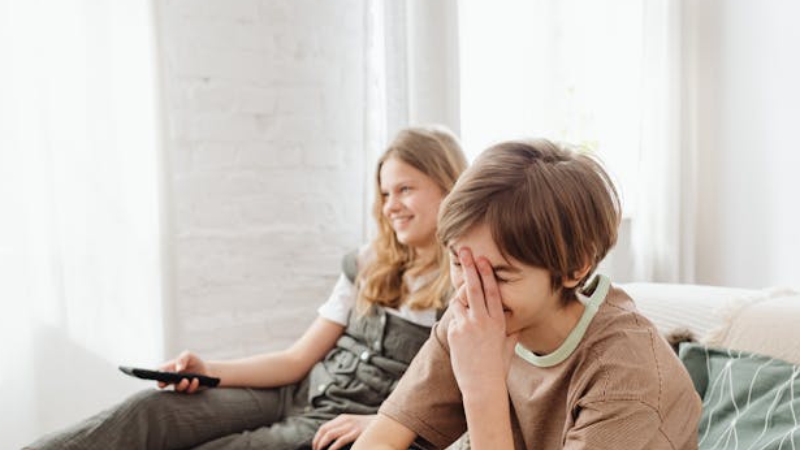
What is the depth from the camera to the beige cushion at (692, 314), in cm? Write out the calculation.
Opposite edges: (618, 285), (767, 295)
Physical span across the line of sight: about 29.1 cm
Span in the image = sqrt((767 - 618)^2 + (295 - 285)^2) = 149 px
Focal length: about 900 px
Depth = focal length * physical span / span in the image = 900 * 29.1 / 149 = 175.8 cm
